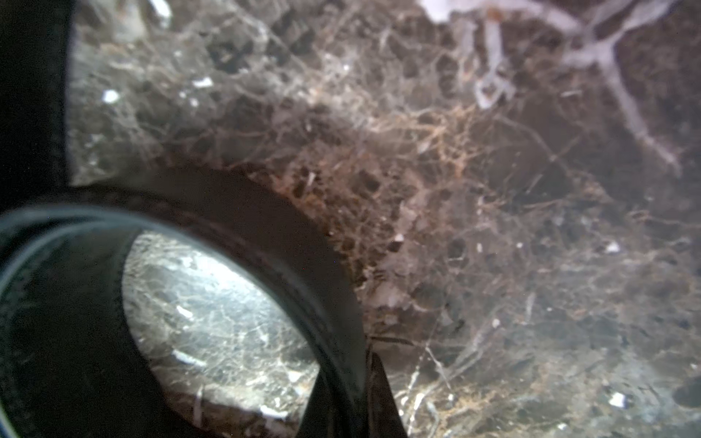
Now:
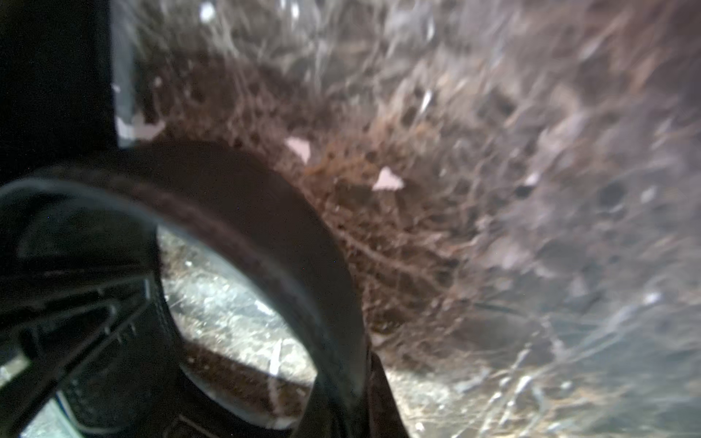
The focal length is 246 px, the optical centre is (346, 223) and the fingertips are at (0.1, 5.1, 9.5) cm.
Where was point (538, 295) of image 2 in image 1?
[418, 327]
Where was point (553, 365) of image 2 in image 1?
[439, 382]
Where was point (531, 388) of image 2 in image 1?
[426, 403]
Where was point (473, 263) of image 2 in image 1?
[365, 304]
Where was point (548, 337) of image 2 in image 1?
[432, 359]
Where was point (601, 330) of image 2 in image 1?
[468, 350]
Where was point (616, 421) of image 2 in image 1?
[491, 421]
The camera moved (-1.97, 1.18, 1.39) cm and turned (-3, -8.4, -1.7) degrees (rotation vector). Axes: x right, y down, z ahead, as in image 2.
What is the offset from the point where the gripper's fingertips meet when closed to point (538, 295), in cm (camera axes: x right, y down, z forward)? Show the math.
Match in image 1: (418, 327)
Lens distortion: small
With the camera's turn undone = (418, 327) rotated by (3, 8.4, 1.7) degrees = (454, 320)
Shift in x = 454 - 538 = -84 px
Pixels from centre = 454 - 346 = 108 px
Depth = (focal length * move right - pixels from centre * move ahead) / shift = (246 * (-1.97) - 108 * 1.39) / (-84) = (-484.62 - 150.12) / (-84) = -634.74 / (-84) = 7.6 cm
Right of the camera = (x - centre x) * depth / focal length = (538 - 346) * 7.6 / 246 = 5.9 cm
Down from the camera = (y - centre y) * depth / focal length = (295 - 223) * 7.6 / 246 = 2.2 cm
From the fingertips = (right, down, depth) - fingertips = (5.9, 2.2, 7.6) - (0.1, 5.1, 9.5) = (5.8, -2.9, -1.9) cm
Between the fingers? no
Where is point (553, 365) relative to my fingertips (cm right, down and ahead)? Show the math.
Match in image 1: (439, 382)
Lens distortion: small
With the camera's turn undone = (439, 382) rotated by (3, 8.4, 1.7) degrees = (474, 377)
Shift in x = 474 - 553 = -79 px
Pixels from centre = 474 - 346 = 128 px
Depth = (focal length * move right - pixels from centre * move ahead) / shift = (246 * (-1.97) - 128 * 1.39) / (-79) = (-484.62 - 177.92) / (-79) = -662.54 / (-79) = 8.4 cm
Right of the camera ≈ 7.1 cm
Down from the camera ≈ 4.5 cm
From the fingertips = (right, down, depth) - fingertips = (7.1, 4.5, 8.4) - (0.1, 5.1, 9.5) = (7.0, -0.6, -1.1) cm
Between the fingers? no
